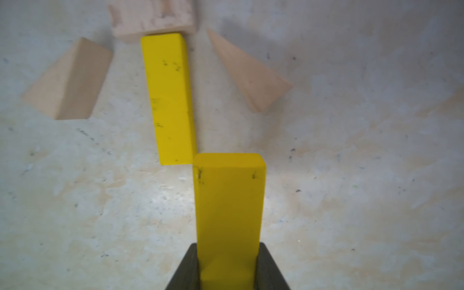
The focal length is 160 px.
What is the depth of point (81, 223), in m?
0.170
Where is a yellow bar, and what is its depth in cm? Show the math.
Location: (229, 175)
Endpoints: (196, 221), (261, 221)
Size in the image = 261 - 196 = 65 px
Real size ≈ 2.7 cm
Distance from the camera = focal length × real size / size in the image = 160 × 2.7 / 65 = 6.6 cm
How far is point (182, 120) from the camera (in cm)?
12.6
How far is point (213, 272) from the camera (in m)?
0.074
